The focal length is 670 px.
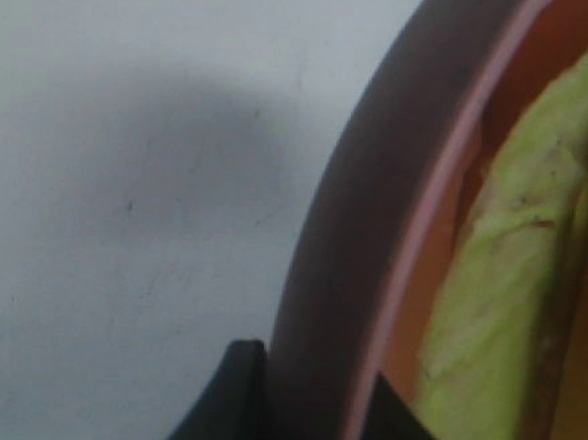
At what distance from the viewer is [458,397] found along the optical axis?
12.4cm

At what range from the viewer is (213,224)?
0.326 meters

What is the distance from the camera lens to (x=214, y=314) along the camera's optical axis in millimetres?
342

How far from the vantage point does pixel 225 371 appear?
0.102 m

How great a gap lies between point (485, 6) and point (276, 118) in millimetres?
261

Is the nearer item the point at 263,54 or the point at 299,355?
the point at 299,355

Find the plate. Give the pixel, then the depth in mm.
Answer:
(397, 187), 78 mm

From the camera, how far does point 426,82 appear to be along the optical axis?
82 mm

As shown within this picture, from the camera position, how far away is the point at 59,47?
251mm

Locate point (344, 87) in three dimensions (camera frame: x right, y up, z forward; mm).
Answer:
(28, 74, 371)

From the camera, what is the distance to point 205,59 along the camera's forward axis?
0.982 ft

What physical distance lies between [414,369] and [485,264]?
0.023m

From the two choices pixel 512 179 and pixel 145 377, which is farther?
pixel 145 377

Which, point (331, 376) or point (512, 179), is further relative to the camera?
point (512, 179)

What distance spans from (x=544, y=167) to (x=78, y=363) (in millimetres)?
233

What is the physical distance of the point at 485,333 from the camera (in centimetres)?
12.2

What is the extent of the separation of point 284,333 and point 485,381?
53mm

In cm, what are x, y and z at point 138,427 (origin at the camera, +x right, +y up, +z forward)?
(-7.5, -10.0, 32.4)
